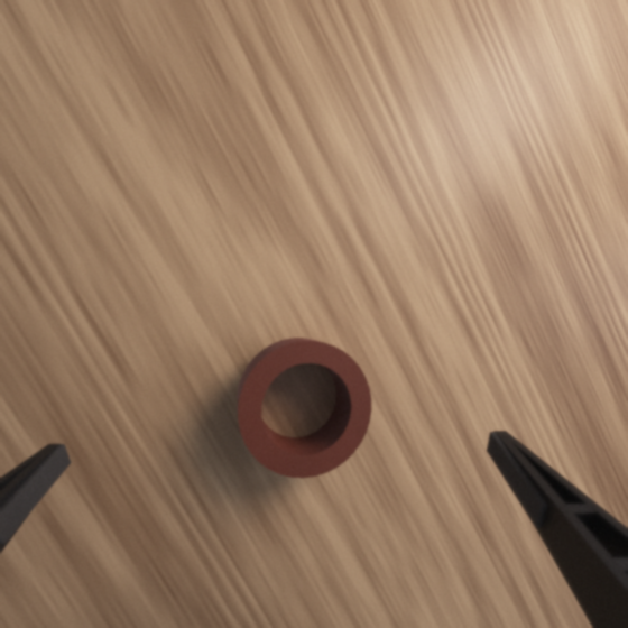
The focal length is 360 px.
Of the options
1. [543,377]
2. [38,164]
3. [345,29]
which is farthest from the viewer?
[543,377]

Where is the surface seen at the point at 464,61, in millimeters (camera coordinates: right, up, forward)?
(68, 114, 162)

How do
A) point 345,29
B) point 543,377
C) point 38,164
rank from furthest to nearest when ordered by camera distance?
point 543,377 > point 345,29 > point 38,164

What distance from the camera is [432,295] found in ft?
0.514

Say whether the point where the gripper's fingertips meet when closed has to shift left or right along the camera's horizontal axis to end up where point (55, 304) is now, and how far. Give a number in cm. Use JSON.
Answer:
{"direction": "left", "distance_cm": 8.0}

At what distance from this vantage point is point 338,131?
147 millimetres

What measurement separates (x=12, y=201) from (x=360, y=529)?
178 mm

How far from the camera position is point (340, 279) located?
0.147m

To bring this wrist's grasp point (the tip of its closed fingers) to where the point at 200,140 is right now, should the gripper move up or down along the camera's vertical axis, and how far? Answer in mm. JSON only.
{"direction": "up", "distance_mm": 100}

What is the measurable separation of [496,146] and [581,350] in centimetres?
10.7

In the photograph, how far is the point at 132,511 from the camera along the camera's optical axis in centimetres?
12.8

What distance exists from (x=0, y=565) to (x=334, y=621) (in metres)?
0.123

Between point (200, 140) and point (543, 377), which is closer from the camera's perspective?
point (200, 140)

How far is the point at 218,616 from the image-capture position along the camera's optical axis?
0.135m

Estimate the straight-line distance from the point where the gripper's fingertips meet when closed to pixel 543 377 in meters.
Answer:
0.142

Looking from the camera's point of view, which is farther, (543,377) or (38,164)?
(543,377)

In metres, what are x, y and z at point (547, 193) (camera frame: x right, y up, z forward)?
(0.112, 0.058, 0.171)

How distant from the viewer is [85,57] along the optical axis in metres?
0.126

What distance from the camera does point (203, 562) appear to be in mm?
134

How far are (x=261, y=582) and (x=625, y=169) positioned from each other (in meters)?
0.257

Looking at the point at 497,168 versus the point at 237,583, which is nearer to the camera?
the point at 237,583

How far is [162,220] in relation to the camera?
131 mm

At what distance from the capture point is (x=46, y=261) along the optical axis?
0.403 feet

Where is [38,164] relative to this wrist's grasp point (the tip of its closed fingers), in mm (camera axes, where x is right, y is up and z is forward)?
(-85, 86, 30)

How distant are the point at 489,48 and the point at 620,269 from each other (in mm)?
126

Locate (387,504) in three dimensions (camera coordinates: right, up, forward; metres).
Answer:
(0.031, -0.080, 0.151)

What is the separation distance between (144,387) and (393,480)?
0.352ft
